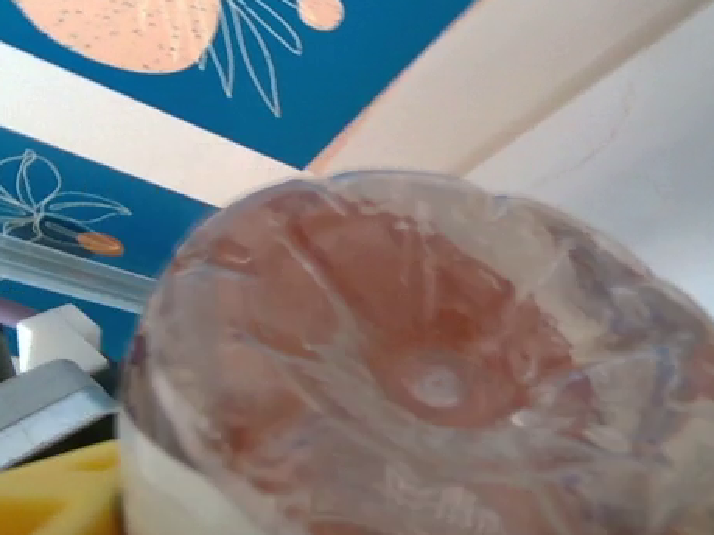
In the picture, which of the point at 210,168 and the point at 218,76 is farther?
the point at 210,168

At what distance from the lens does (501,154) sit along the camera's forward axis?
564 mm

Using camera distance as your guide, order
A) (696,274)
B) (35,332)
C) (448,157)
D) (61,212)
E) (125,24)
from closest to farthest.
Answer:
(35,332) → (696,274) → (125,24) → (448,157) → (61,212)

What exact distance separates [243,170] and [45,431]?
1.740 ft

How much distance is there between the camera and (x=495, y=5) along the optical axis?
17.32 inches

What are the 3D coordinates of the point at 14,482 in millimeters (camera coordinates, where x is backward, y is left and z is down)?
(-76, 41, 26)

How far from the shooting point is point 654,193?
1.335 feet

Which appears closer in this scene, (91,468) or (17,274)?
(91,468)

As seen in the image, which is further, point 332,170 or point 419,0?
point 332,170

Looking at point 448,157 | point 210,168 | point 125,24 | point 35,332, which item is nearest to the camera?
point 35,332

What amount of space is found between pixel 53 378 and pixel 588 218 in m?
0.40

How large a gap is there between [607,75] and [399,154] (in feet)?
0.68

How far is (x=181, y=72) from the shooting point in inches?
20.65

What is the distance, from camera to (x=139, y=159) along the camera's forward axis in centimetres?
64.0

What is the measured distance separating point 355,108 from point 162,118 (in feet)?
0.61

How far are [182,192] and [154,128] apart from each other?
11.0 cm

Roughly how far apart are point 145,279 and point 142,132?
1.136 ft

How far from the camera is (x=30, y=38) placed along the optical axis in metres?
0.50

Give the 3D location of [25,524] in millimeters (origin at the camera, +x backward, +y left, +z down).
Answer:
(-74, 39, 30)

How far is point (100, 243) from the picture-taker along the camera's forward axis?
2.664ft

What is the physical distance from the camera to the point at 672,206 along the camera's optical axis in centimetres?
39.1

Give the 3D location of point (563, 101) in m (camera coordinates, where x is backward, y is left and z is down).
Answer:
(-0.509, -0.176, -0.141)

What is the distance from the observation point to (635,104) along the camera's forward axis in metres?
0.44
